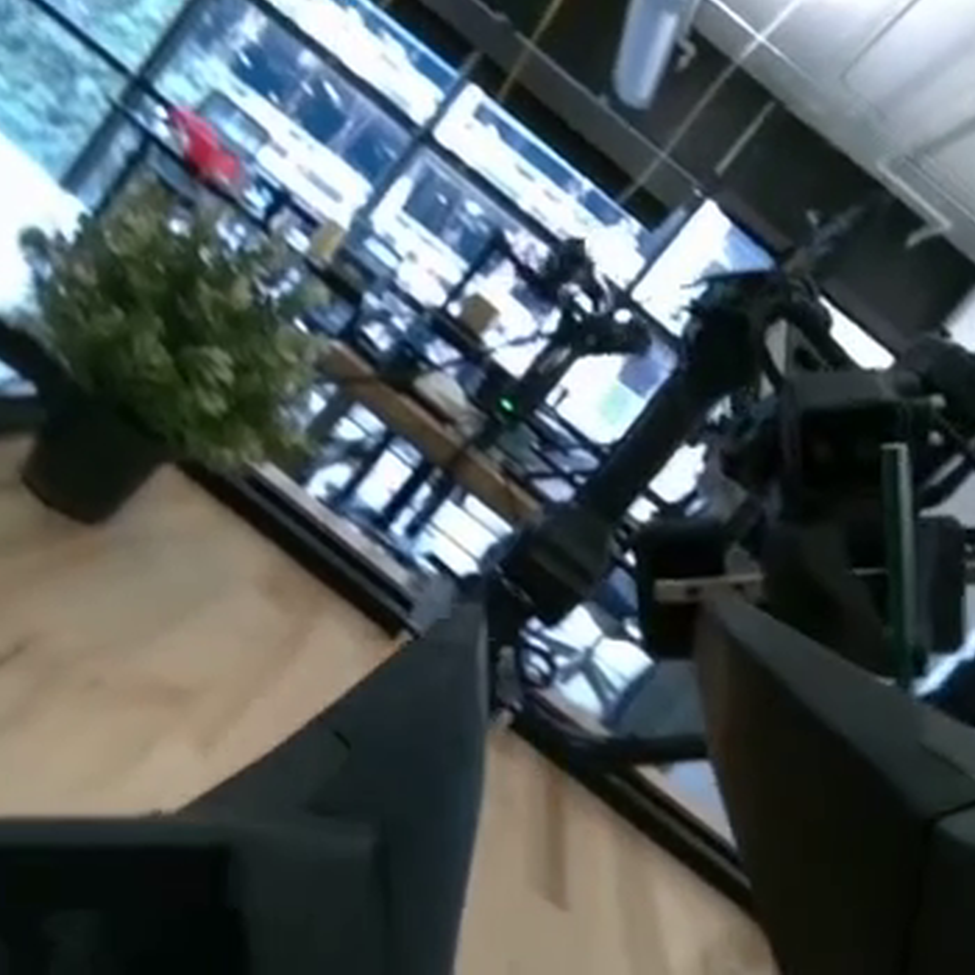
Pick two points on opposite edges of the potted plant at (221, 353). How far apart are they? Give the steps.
Real span ≈ 15.3 cm
Edge pixels: (54, 353), (313, 353)
Apparent span = 313 - 54 = 259 px
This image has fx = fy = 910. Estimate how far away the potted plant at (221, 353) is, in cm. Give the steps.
Distance = focal length * real span / apparent span = 910 * 15.3 / 259 = 53.8 cm
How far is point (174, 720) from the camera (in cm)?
47.2
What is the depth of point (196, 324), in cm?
55.4
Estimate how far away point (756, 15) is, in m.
4.30
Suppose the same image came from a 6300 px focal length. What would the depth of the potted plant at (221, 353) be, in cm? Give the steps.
Distance = focal length * real span / apparent span = 6300 * 15.3 / 259 = 372.2 cm
